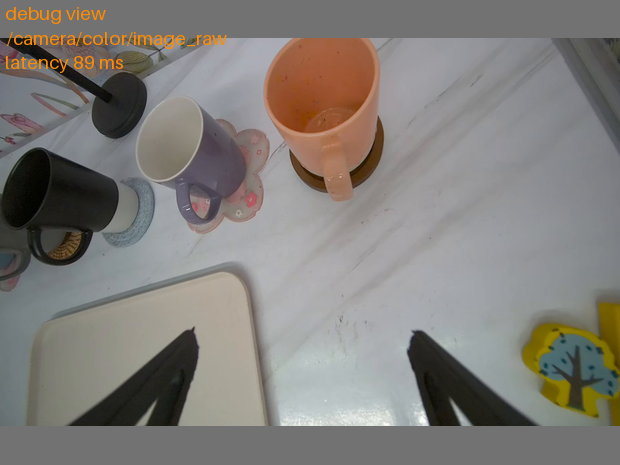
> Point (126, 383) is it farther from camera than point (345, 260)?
no
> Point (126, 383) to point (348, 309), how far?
It comes to 19.3cm.
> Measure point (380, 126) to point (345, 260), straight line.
The distance is about 14.2cm.
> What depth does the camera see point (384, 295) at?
Around 21.8cm.
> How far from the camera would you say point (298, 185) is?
It's roughly 26.6cm from the lens.
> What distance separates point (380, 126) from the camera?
Depth: 23.7cm.
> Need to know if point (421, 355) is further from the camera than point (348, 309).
no
